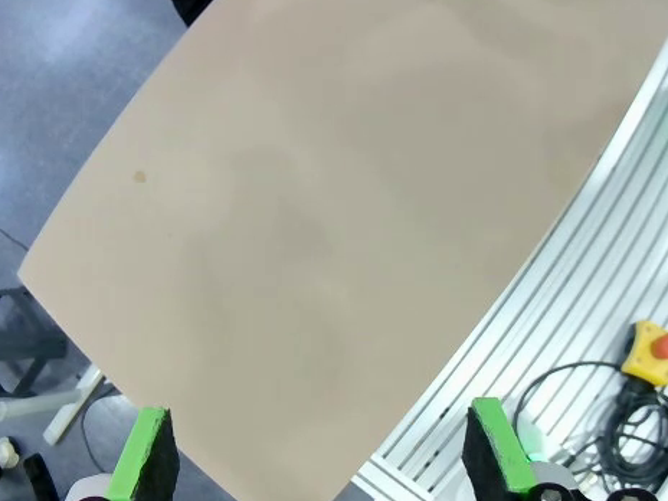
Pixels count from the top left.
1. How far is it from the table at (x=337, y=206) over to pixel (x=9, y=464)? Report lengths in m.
1.833 m
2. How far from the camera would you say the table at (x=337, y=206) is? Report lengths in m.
0.672 m
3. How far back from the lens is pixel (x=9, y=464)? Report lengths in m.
1.649 m
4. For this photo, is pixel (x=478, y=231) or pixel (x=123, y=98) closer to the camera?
pixel (x=478, y=231)
